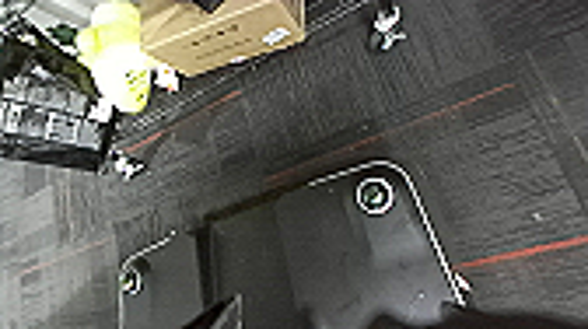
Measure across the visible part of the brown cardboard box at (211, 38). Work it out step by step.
True size ≈ 32.8 cm
Opposite edges: (141, 38), (302, 38)
Size in pixels = 302 − 141 = 161 px
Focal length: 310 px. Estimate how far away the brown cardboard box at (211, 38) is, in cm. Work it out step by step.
Distance = focal length × true size / size in pixels = 310 × 32.8 / 161 = 63.2 cm
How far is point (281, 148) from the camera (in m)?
0.854
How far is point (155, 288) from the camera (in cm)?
62.2
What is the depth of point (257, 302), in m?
0.504
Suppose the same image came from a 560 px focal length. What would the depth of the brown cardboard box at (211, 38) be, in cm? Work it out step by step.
Distance = focal length × true size / size in pixels = 560 × 32.8 / 161 = 114.1 cm
